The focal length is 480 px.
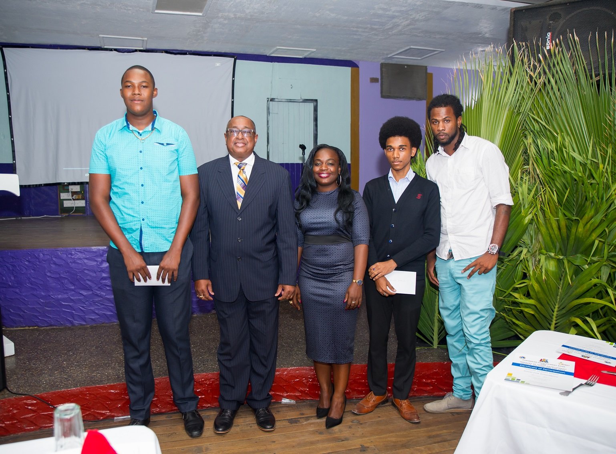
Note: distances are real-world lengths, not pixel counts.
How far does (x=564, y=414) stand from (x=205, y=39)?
6.88m

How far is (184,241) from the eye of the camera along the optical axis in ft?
7.06

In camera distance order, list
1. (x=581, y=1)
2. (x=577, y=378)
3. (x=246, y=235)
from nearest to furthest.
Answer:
(x=577, y=378) < (x=246, y=235) < (x=581, y=1)

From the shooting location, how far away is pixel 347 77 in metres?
8.41

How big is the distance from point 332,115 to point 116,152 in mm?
6631

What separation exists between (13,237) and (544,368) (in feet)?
16.1

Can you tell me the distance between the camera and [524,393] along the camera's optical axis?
1.10m

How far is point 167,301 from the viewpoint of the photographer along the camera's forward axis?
218cm

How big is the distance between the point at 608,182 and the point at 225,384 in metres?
2.18

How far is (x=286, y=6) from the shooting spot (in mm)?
5422

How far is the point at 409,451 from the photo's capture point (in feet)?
7.21

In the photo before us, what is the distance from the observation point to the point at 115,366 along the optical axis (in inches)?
112

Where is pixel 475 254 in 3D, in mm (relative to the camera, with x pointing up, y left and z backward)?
(-131, -809, -2303)

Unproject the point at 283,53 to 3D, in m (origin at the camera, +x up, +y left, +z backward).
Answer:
(2.81, 0.40, -7.73)

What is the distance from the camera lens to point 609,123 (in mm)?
2566

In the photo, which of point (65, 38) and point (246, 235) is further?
point (65, 38)

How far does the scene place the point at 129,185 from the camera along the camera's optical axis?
2.09 metres

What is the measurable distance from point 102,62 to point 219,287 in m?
6.08

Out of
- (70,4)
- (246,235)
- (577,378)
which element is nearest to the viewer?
(577,378)

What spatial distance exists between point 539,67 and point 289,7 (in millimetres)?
3318

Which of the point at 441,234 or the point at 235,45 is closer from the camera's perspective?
the point at 441,234

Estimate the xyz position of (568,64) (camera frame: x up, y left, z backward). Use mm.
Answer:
(934, -1498, -2748)
